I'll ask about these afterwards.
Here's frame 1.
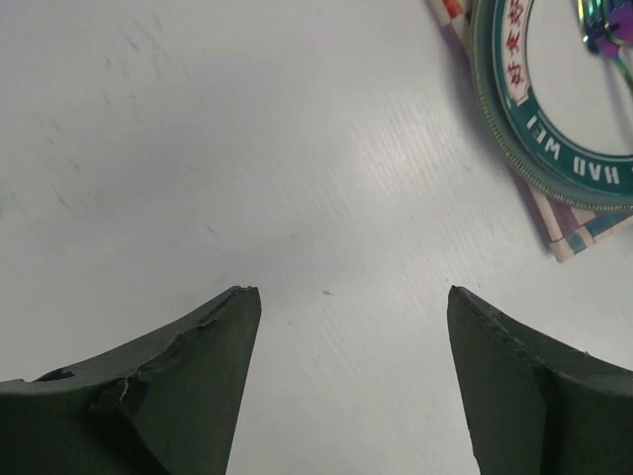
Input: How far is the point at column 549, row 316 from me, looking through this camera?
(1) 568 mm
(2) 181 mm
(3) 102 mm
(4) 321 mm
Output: (4) 321 mm
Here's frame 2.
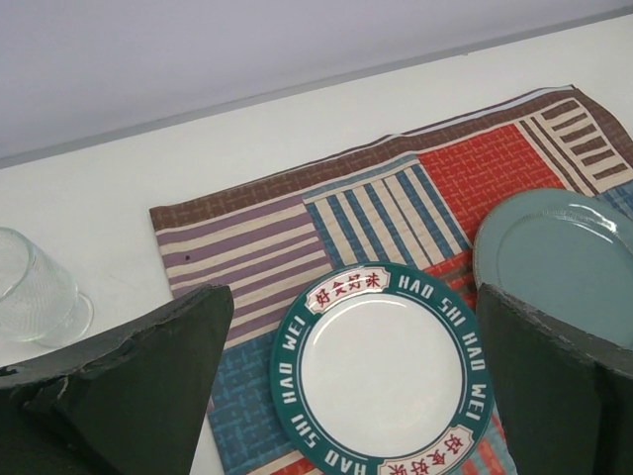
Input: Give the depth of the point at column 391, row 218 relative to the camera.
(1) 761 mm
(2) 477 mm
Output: (2) 477 mm
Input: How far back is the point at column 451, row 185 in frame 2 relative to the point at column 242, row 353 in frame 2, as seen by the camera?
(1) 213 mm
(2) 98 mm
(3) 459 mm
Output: (2) 98 mm
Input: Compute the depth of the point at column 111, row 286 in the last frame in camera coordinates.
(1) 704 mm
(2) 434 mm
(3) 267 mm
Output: (2) 434 mm
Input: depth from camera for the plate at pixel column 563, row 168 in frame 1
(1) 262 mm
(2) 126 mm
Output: (1) 262 mm
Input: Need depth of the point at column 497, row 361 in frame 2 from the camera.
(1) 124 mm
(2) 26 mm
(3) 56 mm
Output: (1) 124 mm
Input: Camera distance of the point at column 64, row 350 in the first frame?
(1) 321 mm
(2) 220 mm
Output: (1) 321 mm
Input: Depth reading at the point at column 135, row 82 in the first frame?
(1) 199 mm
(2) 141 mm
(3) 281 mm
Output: (3) 281 mm
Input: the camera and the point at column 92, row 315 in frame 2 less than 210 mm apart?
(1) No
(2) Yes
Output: (1) No
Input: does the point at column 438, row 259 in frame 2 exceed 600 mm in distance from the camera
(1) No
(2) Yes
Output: (1) No
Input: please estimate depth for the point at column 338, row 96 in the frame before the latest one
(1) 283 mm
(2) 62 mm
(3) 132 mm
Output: (1) 283 mm
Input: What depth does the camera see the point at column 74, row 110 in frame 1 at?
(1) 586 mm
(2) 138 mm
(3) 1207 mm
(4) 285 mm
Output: (4) 285 mm
